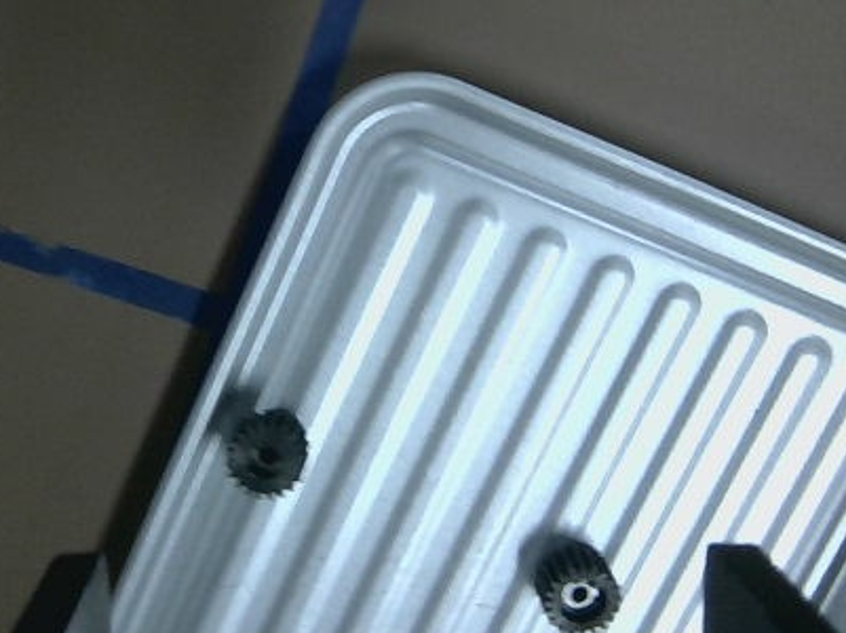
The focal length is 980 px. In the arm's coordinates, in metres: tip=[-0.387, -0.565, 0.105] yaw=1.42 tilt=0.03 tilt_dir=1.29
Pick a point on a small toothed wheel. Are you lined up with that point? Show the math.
Small toothed wheel: pixel (268, 446)
Where the gripper would land: (360, 385)
Error right in the picture ~ -0.025 m
Error up in the picture ~ -0.014 m
Picture right, in the arm's axes = (cos(yaw), sin(yaw)) = (cos(1.42), sin(1.42)) = (0.150, 0.989)
Picture up, in the arm's axes = (-sin(yaw), cos(yaw)) = (-0.989, 0.150)
Move = error right * picture right + error up * picture up = -0.025 * (0.150, 0.989) + (-0.014) * (-0.989, 0.150) = (0.010, -0.027) m
Goal = tip + move = (-0.387, -0.565) + (0.010, -0.027) = (-0.377, -0.592) m
Distance to move = sqrt(0.010**2 + (-0.027)**2) = 0.029 m
Lined up (within 0.02 m)? 0.029 >= 0.02, so no
